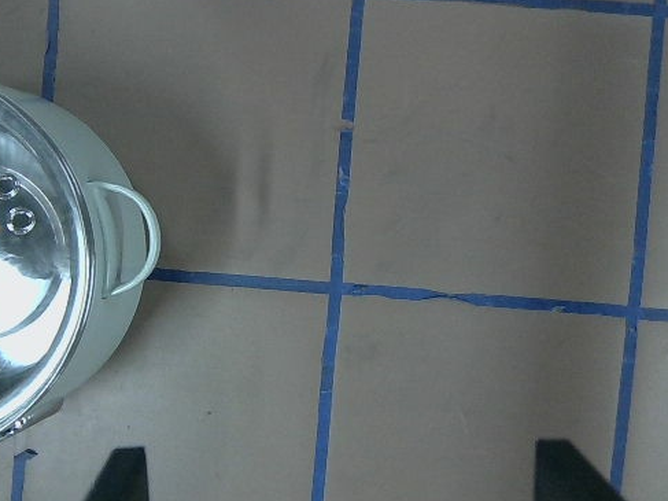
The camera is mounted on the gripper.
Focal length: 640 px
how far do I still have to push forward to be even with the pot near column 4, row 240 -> 32.0 centimetres
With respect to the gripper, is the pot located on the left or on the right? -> Left
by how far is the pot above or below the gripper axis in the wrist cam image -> Up by 1.3 centimetres
